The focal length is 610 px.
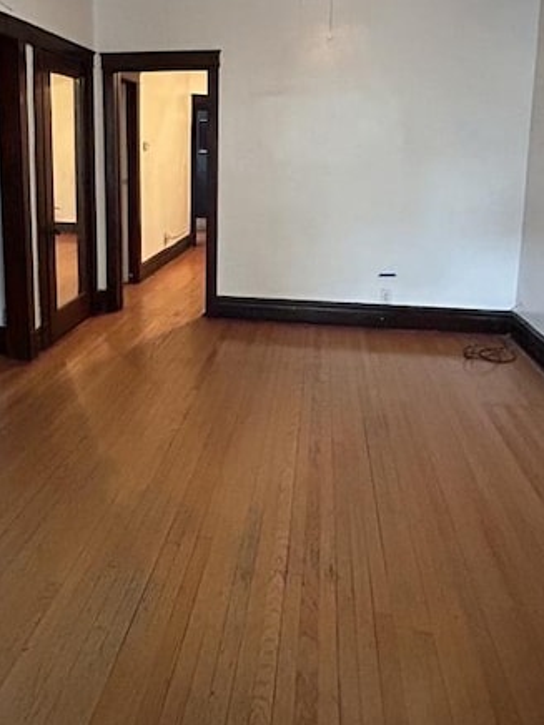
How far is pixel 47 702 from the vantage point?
1646 millimetres

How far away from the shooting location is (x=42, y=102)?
343cm

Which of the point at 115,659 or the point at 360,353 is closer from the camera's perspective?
the point at 115,659

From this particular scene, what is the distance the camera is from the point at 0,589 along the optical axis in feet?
6.49

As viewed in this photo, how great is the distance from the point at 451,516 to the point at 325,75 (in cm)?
304

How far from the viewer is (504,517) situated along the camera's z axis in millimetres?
2481

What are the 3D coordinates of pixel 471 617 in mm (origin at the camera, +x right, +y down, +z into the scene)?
(551, 689, 2002)

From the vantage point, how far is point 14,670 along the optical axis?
1.72 meters

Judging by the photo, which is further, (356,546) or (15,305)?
(15,305)

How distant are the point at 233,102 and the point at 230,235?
3.29ft

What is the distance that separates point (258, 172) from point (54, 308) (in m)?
1.77

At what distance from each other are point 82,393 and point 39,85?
1897 mm

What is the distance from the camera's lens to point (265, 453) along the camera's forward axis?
2.83 m

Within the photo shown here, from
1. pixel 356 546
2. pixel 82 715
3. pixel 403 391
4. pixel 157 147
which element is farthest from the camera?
pixel 157 147

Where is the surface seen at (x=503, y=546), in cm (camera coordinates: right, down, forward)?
(76, 58, 232)

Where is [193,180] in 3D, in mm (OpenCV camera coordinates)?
(-1101, -2559, 8096)

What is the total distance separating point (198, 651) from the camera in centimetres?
182

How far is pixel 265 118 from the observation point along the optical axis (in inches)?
166

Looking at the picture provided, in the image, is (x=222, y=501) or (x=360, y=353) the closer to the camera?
(x=222, y=501)

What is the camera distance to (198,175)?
844cm

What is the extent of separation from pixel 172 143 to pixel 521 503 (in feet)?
16.9

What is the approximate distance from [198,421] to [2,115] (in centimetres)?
209

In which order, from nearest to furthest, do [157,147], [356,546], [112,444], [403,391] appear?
[356,546] → [112,444] → [403,391] → [157,147]
